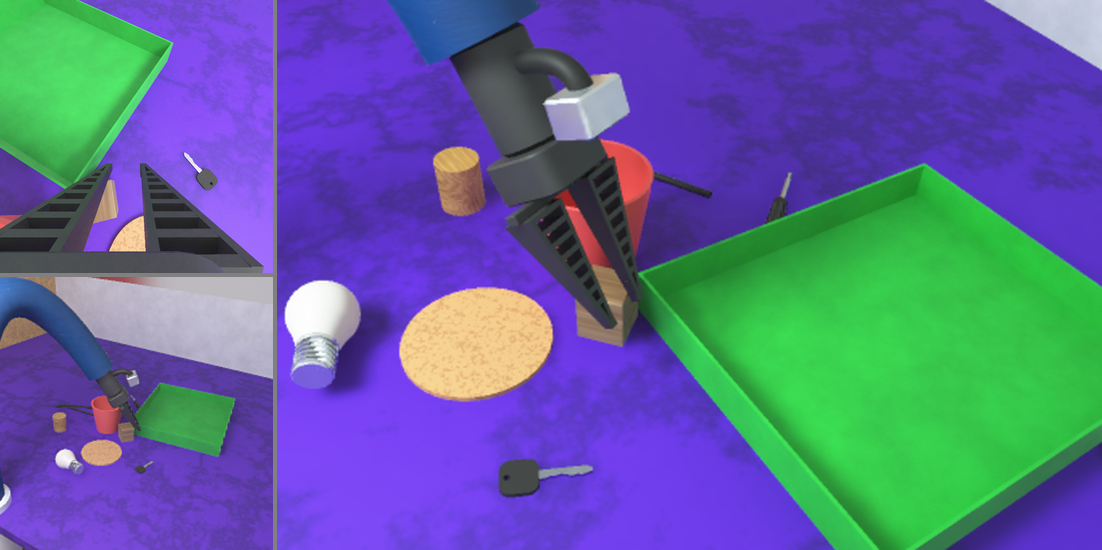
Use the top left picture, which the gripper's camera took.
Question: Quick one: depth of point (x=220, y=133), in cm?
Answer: 20.7 cm

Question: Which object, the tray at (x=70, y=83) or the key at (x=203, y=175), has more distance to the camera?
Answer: the tray

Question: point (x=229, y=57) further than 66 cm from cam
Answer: no

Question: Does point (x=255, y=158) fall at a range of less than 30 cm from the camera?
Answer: yes

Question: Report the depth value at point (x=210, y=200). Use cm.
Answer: 17.2 cm

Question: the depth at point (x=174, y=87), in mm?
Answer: 231 mm

